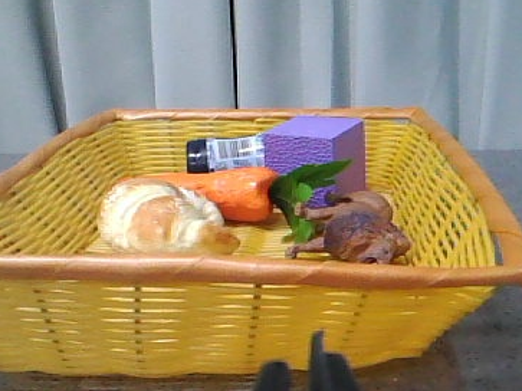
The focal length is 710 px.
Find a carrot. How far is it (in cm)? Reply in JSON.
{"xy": [236, 191], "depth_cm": 50.4}
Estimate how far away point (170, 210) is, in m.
0.43
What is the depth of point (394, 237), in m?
0.42
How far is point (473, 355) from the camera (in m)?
0.35
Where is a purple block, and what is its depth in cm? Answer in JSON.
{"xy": [301, 141], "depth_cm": 52.5}
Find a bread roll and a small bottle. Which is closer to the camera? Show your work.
Bread roll: at (147, 214), depth ≈ 42.6 cm
Small bottle: at (207, 153), depth ≈ 57.1 cm
Depths: 42.6 < 57.1
Answer: bread roll
